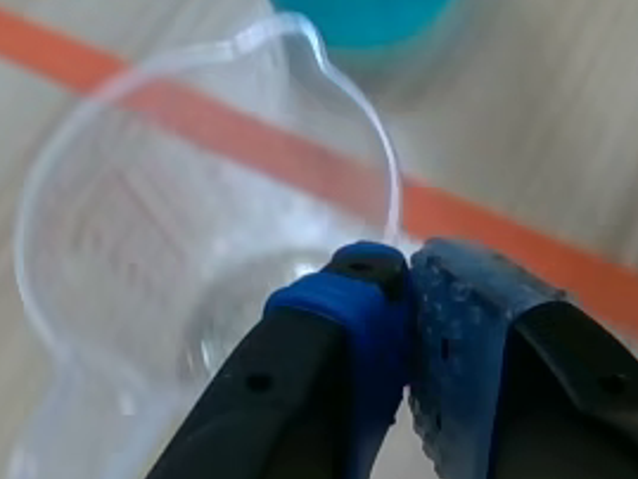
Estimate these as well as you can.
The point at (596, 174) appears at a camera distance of 302 millimetres.
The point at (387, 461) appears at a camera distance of 271 millimetres.
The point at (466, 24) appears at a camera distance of 341 millimetres.
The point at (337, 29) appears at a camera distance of 331 millimetres.
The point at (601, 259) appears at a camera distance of 288 millimetres.
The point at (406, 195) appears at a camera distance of 312 millimetres.
